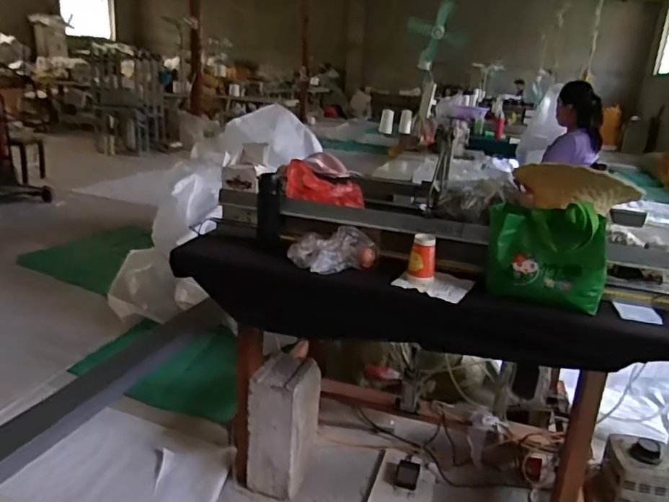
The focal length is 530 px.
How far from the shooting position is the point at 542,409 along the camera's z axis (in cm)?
184.9

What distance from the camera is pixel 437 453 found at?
1.83 metres

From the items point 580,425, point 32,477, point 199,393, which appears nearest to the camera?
point 580,425

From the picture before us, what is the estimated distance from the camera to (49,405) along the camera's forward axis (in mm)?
1257

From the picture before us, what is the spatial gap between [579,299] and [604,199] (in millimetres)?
263

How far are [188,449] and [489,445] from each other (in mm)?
1015

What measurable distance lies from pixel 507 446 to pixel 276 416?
0.76 meters

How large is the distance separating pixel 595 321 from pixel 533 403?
0.72m

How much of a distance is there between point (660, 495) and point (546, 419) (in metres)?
0.41

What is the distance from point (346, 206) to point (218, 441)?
1013mm

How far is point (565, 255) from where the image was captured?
46.22 inches

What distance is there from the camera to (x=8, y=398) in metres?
2.08

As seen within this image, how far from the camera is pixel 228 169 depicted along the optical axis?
1521 mm

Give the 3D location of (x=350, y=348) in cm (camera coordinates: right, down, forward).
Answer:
(6.7, 40.4, 220.2)

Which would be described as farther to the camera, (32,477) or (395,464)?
(395,464)

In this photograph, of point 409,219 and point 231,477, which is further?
point 231,477

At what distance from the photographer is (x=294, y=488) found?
1.63 meters

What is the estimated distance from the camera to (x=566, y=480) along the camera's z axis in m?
1.34

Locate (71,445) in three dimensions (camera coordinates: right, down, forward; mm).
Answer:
(-867, 641, 1757)

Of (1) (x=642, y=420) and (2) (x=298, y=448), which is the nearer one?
(2) (x=298, y=448)

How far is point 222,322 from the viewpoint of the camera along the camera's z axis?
2428 millimetres

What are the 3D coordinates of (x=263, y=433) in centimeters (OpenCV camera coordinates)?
(-21.0, 53.8, 157.5)

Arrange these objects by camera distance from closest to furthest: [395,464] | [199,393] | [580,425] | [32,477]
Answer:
1. [580,425]
2. [32,477]
3. [395,464]
4. [199,393]
